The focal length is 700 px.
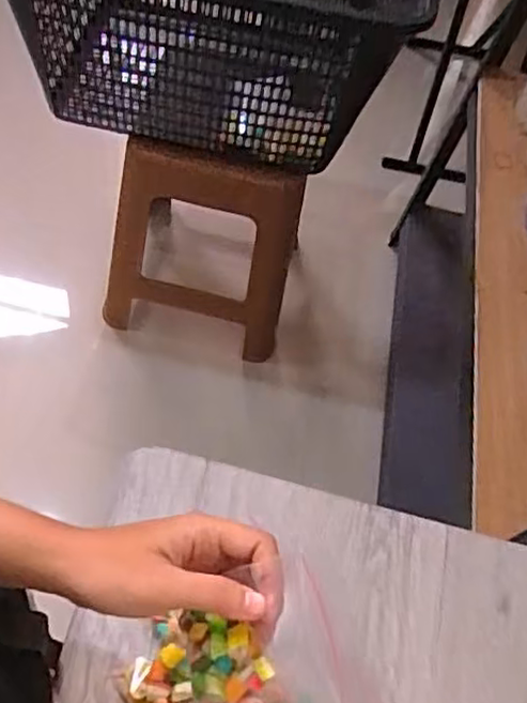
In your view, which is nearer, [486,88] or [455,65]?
[486,88]

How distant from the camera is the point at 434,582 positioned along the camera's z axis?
0.524 meters

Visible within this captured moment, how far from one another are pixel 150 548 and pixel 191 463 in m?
0.195

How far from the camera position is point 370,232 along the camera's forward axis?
1752mm

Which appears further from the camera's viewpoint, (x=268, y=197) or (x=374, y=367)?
(x=374, y=367)

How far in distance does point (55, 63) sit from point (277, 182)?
1.232ft

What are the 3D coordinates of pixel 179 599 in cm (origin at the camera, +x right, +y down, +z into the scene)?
(-4.1, 11.8, 33.1)

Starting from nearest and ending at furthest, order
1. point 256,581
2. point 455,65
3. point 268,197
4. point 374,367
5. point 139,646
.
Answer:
point 256,581 → point 139,646 → point 268,197 → point 374,367 → point 455,65

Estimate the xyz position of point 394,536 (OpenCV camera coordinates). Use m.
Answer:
(0.096, 0.137, 0.536)

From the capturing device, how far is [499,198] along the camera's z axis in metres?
1.118

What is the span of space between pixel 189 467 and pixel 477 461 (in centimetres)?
52.8

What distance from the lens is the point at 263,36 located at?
854 millimetres

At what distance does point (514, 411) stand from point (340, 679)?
0.593 meters

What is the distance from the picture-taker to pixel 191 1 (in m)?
0.802

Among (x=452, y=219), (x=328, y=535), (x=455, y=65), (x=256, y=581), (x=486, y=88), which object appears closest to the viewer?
(x=256, y=581)

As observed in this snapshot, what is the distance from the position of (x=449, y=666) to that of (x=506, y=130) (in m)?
0.972

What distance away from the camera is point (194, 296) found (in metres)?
1.341

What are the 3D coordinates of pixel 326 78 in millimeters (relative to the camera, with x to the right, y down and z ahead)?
(81, -358, 917)

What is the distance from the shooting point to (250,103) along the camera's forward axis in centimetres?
94.7

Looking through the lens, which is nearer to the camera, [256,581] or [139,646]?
[256,581]

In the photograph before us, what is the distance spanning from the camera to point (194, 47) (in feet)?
2.883

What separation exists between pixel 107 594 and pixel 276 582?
0.082 m

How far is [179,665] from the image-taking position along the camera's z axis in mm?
446
